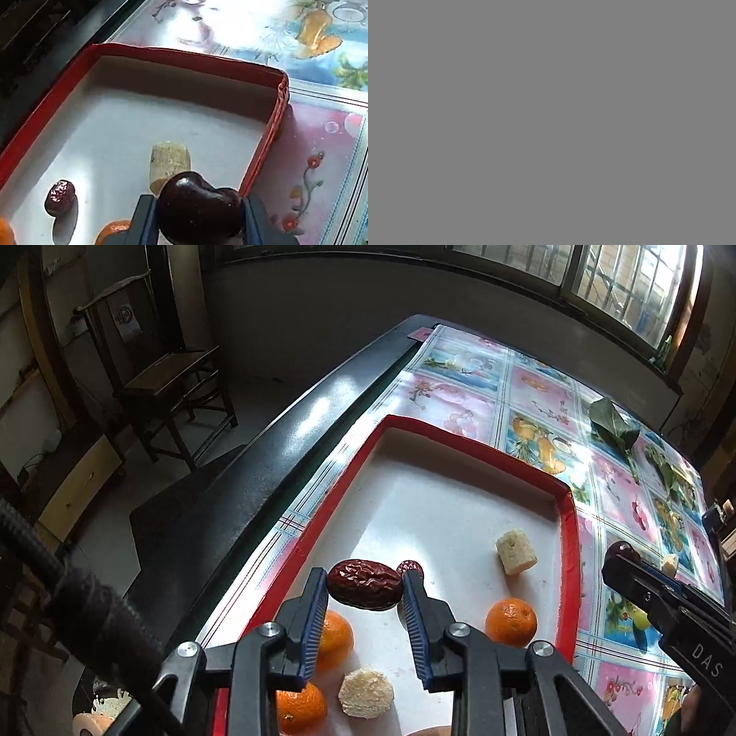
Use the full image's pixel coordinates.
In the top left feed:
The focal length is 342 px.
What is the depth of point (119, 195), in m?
0.236
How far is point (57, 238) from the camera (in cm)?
22.6
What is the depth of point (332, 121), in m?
0.225
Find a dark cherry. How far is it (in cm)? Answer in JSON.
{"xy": [200, 213], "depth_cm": 11.0}
